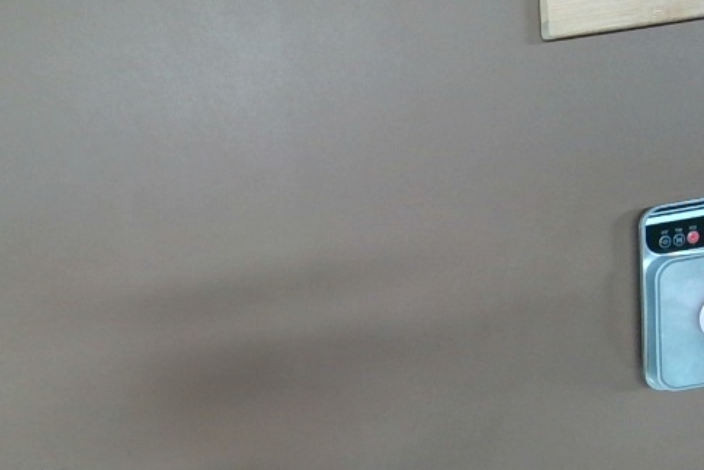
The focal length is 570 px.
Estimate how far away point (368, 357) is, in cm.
60.7
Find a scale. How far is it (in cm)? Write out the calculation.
Pixel: (684, 242)
Edge pixels: (685, 202), (685, 387)
Size in the image = 387 - 202 = 185 px
Actual size ~ 19.5 cm
Distance from the camera = focal length * actual size / size in the image = 570 * 19.5 / 185 = 60.1 cm
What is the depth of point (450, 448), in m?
0.63
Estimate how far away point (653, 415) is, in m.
0.63
